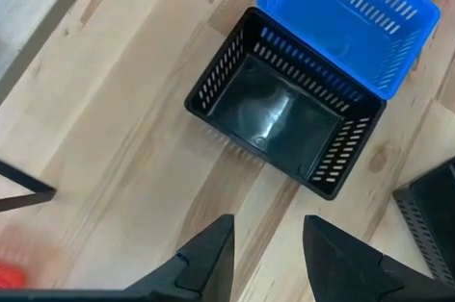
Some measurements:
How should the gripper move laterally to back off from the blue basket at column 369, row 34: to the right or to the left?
left
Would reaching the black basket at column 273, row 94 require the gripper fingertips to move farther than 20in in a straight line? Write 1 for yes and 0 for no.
0
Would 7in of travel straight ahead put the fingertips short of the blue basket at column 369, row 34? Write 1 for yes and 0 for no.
1
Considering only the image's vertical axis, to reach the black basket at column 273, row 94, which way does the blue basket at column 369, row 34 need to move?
down
